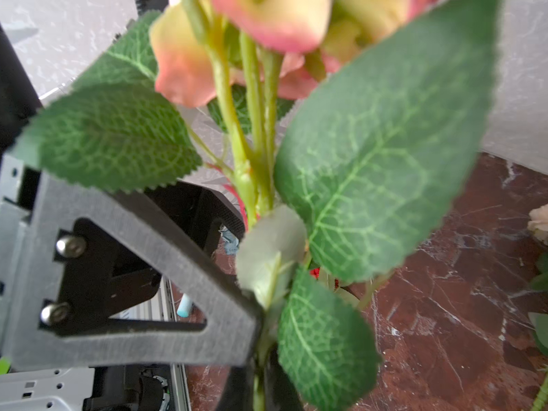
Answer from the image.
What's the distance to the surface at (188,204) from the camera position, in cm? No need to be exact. Roughly 14 centimetres.
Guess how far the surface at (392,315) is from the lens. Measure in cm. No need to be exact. Around 37 centimetres.
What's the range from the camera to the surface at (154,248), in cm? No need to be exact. Roughly 7 centimetres.
